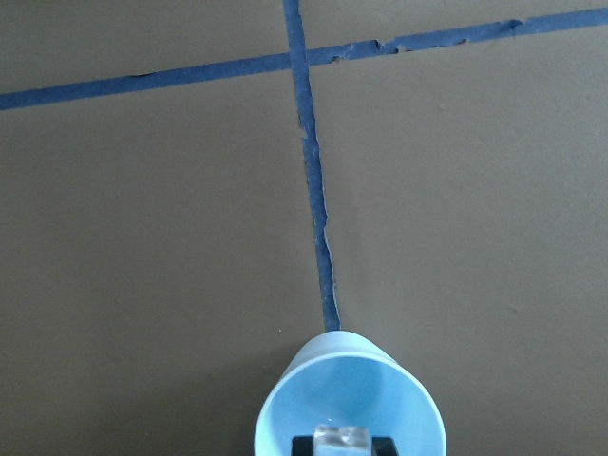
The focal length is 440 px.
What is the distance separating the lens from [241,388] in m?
0.26

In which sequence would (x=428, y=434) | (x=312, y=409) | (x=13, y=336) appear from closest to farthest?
1. (x=428, y=434)
2. (x=312, y=409)
3. (x=13, y=336)

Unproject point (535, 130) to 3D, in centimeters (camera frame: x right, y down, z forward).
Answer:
(13.4, -5.6, 25.5)

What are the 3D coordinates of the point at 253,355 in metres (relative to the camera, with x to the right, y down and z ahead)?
(-0.031, 0.077, 0.261)

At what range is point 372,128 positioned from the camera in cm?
25.8

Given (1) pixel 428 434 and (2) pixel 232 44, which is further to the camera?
(2) pixel 232 44

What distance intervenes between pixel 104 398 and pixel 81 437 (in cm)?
2.8

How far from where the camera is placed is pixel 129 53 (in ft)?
0.86

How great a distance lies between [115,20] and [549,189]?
276mm

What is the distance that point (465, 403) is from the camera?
25.7cm

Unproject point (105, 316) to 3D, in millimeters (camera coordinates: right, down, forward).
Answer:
(-120, 54, 264)

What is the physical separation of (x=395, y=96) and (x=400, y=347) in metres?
0.15

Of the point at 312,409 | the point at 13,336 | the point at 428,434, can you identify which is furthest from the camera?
the point at 13,336

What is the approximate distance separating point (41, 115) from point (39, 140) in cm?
1.5

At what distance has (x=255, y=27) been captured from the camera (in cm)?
26.1

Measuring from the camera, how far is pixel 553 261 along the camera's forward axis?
10.04 inches

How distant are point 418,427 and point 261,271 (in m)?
0.12

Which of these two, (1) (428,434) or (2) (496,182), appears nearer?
(1) (428,434)

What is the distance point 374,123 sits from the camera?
25.8cm

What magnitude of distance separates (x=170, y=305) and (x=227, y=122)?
114 mm

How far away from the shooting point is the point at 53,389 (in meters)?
0.26

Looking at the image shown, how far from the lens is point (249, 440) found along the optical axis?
0.26 metres
